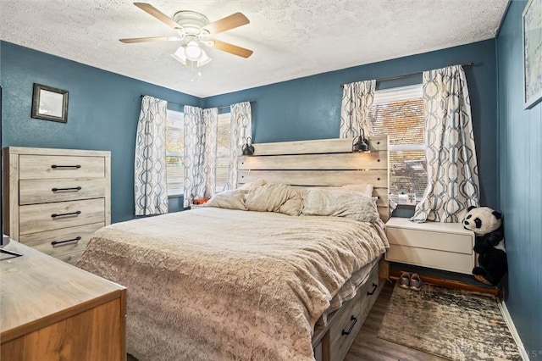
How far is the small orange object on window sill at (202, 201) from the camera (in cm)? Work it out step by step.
Endpoints: (192, 200), (210, 199)
Physical size: about 29.7 cm
Size in pixels = sqrt((210 - 192)^2 + (200 - 199)^2) = 18 px
Focal length: about 270 px
Distance = focal length * physical size / size in pixels = 270 * 29.7 / 18 = 445.5 cm
